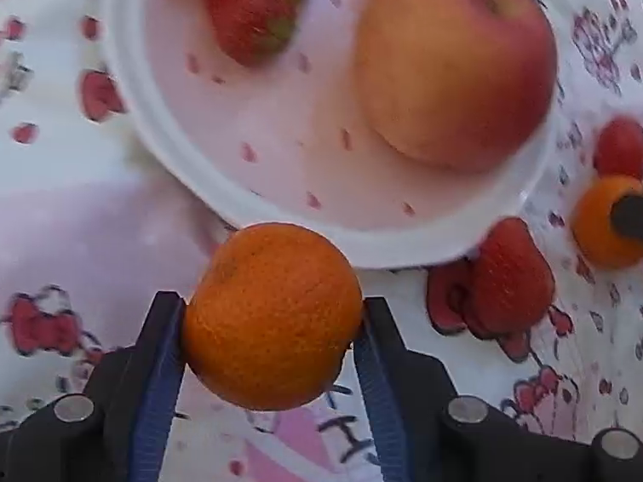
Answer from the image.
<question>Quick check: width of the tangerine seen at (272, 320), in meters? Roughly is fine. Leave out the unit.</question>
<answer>0.03</answer>
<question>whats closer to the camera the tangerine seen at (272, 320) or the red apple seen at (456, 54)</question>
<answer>tangerine</answer>
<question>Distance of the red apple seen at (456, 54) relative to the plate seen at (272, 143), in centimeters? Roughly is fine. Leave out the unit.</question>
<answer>8</answer>
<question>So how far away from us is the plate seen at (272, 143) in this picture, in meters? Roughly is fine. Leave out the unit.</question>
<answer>0.20</answer>
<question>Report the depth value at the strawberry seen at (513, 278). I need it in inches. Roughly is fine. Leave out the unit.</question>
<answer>7</answer>
